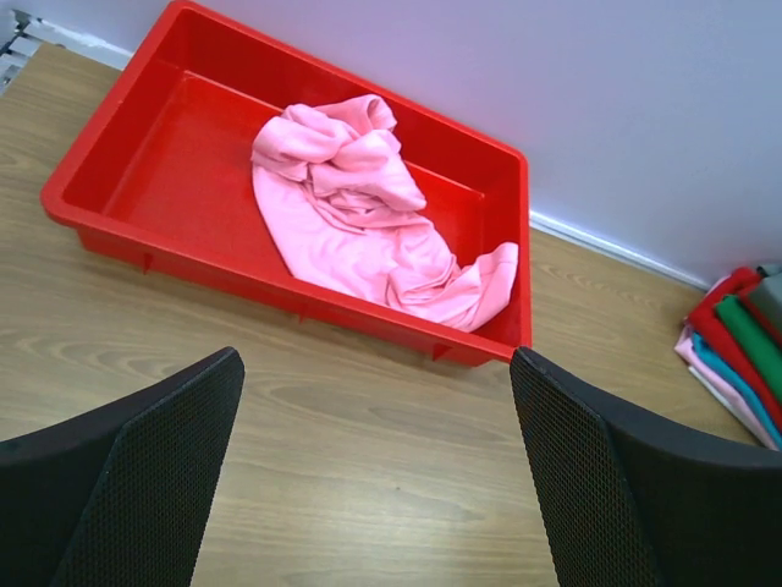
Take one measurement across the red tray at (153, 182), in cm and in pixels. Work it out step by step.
True size ≈ 43.8 cm
Opposite edges: (99, 107), (529, 302)
Size in the image = √((529 − 99)² + (302 − 107)²) = 472 px
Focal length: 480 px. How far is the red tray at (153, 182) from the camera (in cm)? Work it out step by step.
Depth = focal length × true size ÷ size in the image = 480 × 43.8 ÷ 472 = 44.5 cm
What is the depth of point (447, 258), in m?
0.548
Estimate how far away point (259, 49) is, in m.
0.515
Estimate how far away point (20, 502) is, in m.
0.063
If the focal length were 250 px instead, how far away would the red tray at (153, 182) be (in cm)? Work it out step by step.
Depth = focal length × true size ÷ size in the image = 250 × 43.8 ÷ 472 = 23.2 cm
